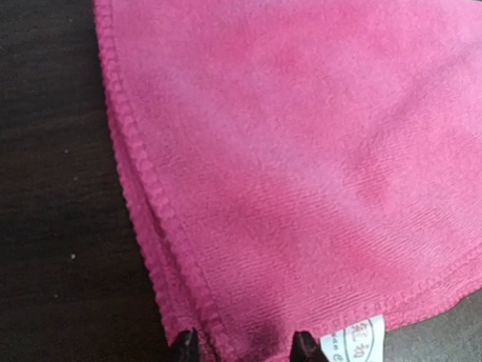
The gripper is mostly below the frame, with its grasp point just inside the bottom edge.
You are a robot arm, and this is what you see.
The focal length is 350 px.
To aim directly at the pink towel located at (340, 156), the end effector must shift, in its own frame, up.
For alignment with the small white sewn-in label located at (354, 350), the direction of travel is right.
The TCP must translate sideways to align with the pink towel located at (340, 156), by 3.4 cm right.
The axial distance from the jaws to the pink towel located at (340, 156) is 5.1 cm.
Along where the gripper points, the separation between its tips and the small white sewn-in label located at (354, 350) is 1.0 cm.
